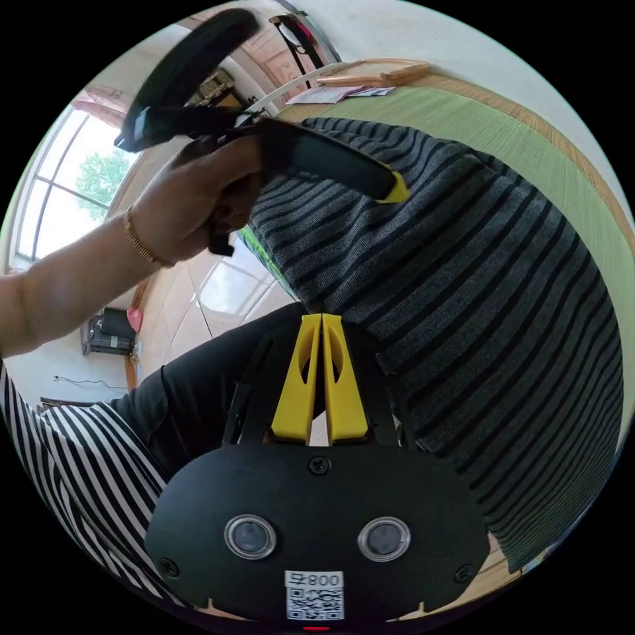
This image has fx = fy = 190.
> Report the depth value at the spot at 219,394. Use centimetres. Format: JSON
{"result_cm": 30.0}
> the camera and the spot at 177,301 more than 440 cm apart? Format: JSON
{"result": false}
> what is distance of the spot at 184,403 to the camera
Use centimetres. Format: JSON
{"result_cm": 27.6}
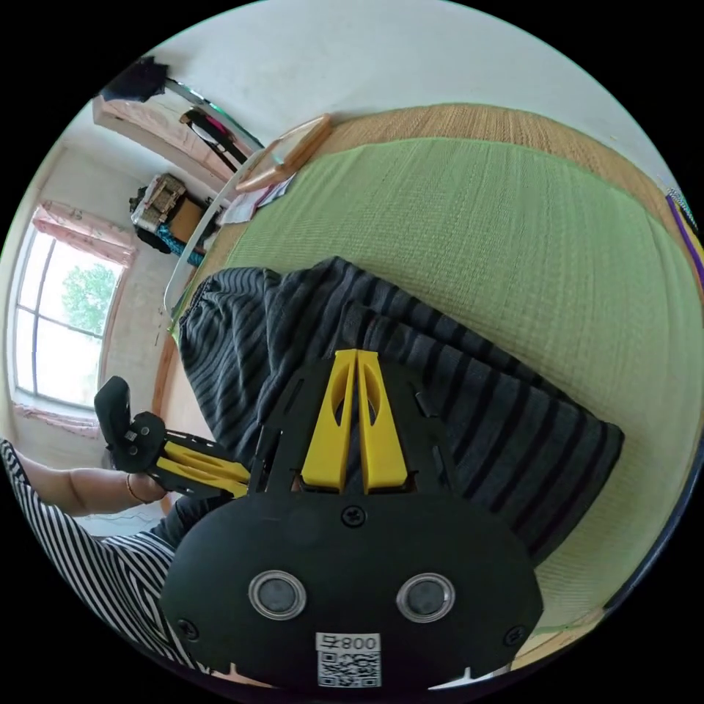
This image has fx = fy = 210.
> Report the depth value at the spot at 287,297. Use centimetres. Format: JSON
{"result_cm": 40.3}
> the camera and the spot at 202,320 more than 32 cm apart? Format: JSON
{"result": true}
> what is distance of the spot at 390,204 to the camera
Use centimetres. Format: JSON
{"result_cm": 42.5}
